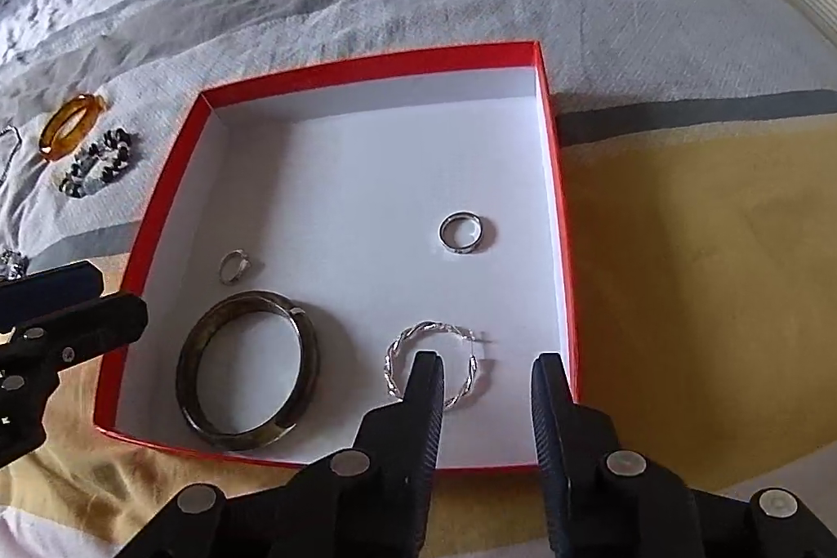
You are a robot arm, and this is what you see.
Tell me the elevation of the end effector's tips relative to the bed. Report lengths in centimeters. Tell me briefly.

To bring its tips level with the bed, the hand must descend 6.0 cm.

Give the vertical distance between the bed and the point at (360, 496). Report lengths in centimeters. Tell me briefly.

Measured up from the bed, the point at (360, 496) is at 10.5 cm.

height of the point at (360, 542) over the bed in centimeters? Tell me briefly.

The point at (360, 542) is 10.9 cm above the bed.

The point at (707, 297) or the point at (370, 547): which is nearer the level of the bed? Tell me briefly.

The one that's lower is the point at (707, 297).

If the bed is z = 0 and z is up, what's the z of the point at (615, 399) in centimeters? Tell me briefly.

Relative to the bed, the height of the point at (615, 399) is 0.0 cm.

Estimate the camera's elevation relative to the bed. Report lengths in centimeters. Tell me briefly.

The lens's height over the bed is 18.6 cm.

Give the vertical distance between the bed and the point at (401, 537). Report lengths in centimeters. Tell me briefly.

Measured up from the bed, the point at (401, 537) is at 10.8 cm.

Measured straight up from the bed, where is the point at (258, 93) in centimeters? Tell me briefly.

Measured up from the bed, the point at (258, 93) is at 2.4 cm.

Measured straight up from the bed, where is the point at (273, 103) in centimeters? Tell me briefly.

Measured up from the bed, the point at (273, 103) is at 1.6 cm.

